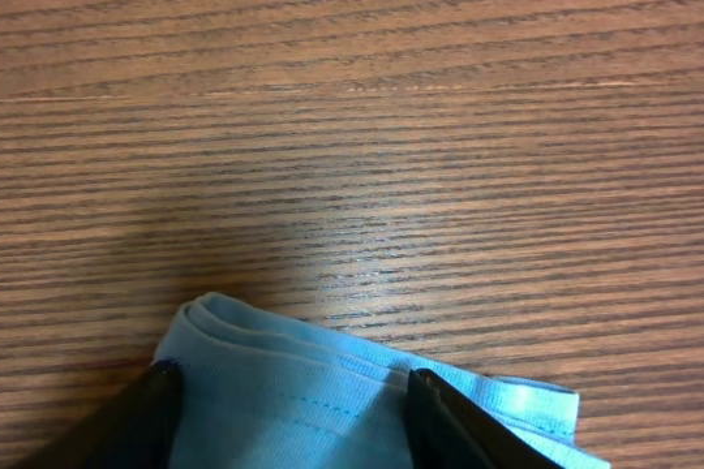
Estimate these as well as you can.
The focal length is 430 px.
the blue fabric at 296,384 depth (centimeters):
9.4
